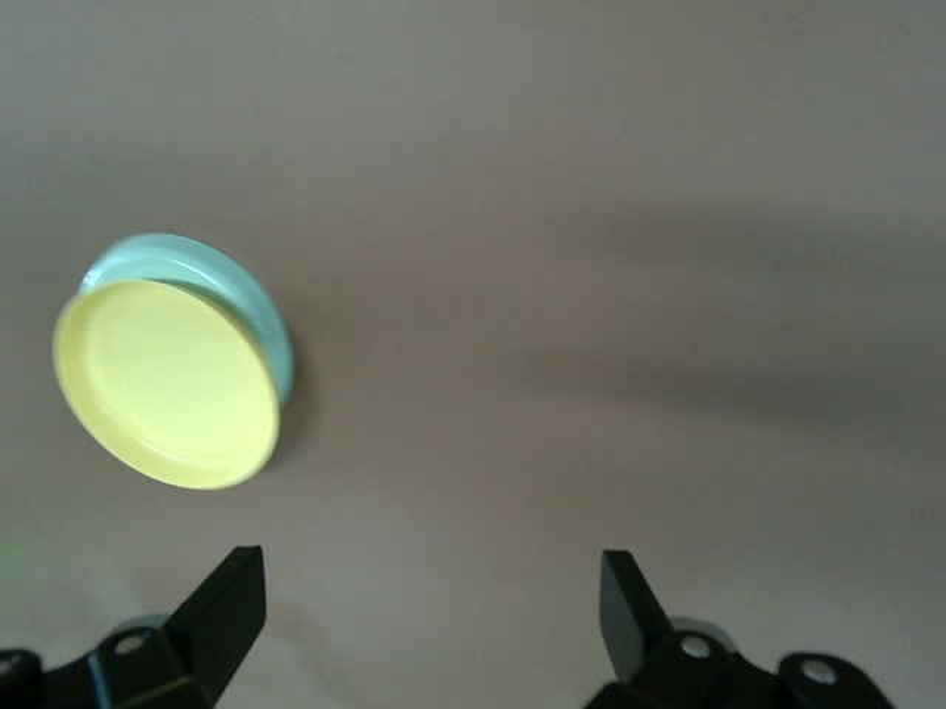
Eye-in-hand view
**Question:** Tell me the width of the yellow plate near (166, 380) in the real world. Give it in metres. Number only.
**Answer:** 0.183

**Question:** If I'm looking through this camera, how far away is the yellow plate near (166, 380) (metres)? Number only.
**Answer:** 0.452

